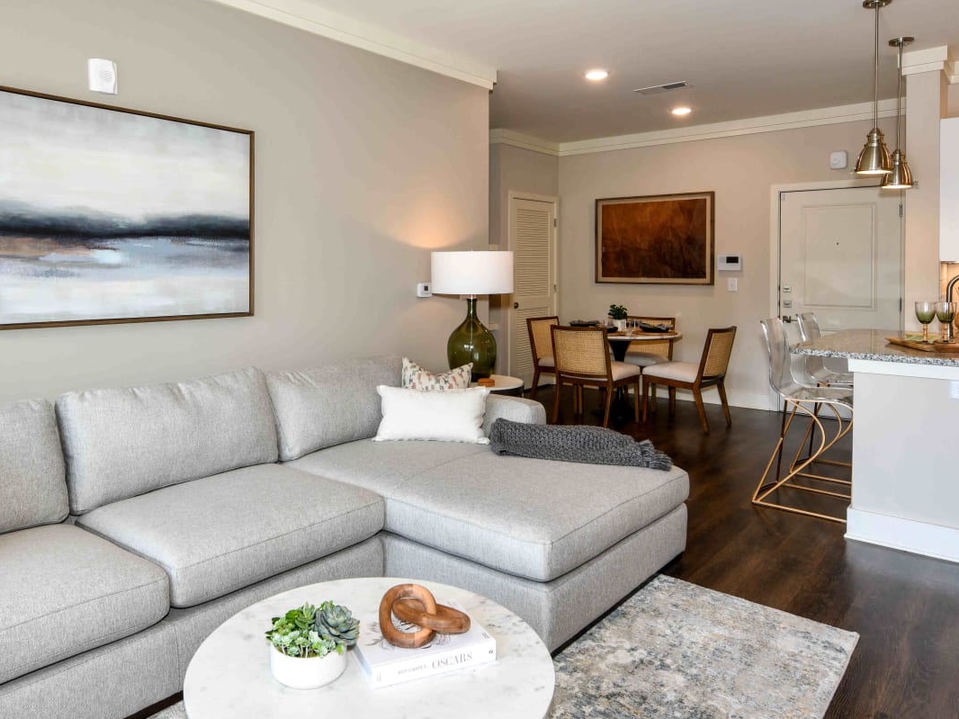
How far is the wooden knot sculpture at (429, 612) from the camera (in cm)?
170.9
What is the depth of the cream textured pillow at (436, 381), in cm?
381.1
